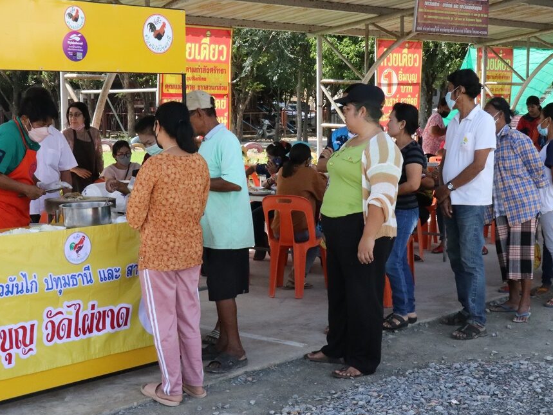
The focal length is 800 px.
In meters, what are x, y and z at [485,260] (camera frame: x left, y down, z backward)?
(-2.19, 0.56, -8.35)

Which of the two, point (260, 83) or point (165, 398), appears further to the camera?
point (260, 83)

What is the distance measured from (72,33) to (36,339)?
5.38 feet

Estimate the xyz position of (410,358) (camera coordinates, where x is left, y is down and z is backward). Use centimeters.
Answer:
(-86, 96, -508)

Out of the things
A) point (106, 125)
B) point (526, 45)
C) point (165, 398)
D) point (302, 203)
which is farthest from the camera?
point (106, 125)

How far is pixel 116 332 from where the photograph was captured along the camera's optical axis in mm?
4534

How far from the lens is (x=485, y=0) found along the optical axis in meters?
8.74

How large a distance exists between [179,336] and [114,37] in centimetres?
171

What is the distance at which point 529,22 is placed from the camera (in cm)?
1342

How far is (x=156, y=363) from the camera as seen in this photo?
482 centimetres

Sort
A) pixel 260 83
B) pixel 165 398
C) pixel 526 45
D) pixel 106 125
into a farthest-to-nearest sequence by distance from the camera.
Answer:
1. pixel 106 125
2. pixel 260 83
3. pixel 526 45
4. pixel 165 398

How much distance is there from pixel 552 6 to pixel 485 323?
23.0 feet

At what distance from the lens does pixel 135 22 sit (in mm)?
4554

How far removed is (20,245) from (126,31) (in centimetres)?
136

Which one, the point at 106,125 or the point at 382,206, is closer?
the point at 382,206

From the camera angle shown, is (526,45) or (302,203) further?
(526,45)

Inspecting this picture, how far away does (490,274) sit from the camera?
25.2 feet

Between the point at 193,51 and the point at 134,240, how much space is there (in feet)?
20.1

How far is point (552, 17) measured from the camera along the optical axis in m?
13.2

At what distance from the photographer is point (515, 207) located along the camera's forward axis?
19.2 ft

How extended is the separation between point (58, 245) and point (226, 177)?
98 cm

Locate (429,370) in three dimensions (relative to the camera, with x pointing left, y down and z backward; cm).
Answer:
(-93, 99, -483)

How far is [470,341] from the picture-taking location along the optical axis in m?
5.46
